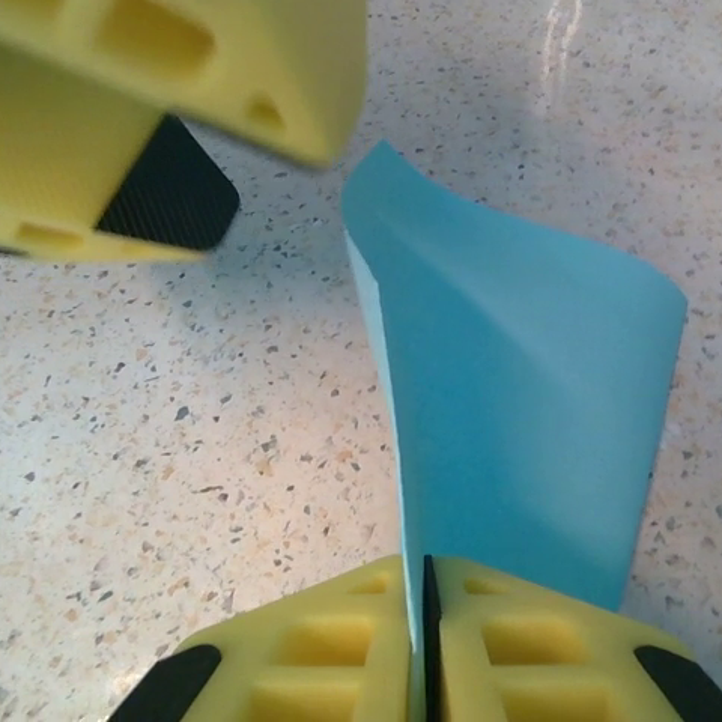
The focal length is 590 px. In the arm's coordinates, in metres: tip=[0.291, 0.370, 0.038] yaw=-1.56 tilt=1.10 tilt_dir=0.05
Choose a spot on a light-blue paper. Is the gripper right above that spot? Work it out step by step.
Light-blue paper: at (519, 405)
Going straight down, the gripper lands at: (438, 628)
Error right in the image: about 0.021 m
Error up in the image: about 0.048 m
Image right, in the arm's axes = (cos(yaw), sin(yaw)) = (cos(-1.56), sin(-1.56)) = (0.011, -1.000)
Image up, in the arm's axes = (-sin(yaw), cos(yaw)) = (1.000, 0.011)
Move = error right * image right + error up * image up = 0.021 * (0.011, -1.000) + 0.048 * (1.000, 0.011) = (0.048, -0.020) m
Target = tip + move = (0.291, 0.370) + (0.048, -0.020) = (0.339, 0.350) m
Length of the move = sqrt(0.048^2 + (-0.020)^2) = 0.052 m
Lined up (within 0.02 m)? 0.052 >= 0.02, so no
